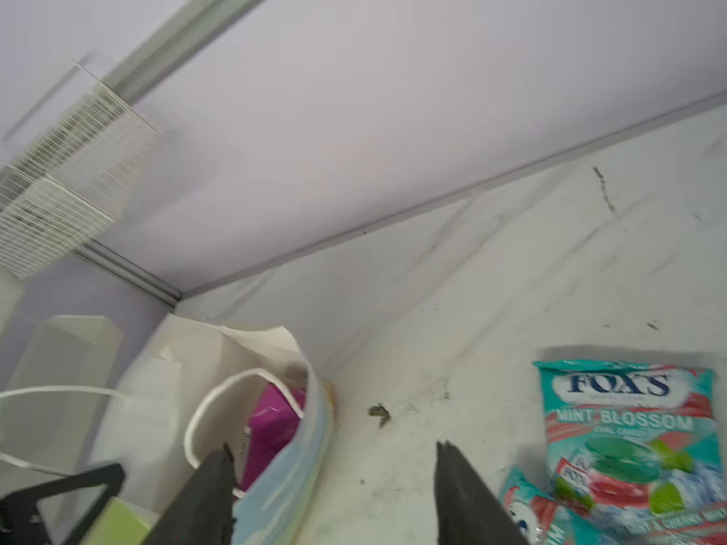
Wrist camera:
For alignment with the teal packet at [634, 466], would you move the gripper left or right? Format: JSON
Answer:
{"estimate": "right"}
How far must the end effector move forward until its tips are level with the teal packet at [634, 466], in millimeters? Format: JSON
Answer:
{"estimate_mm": 151}
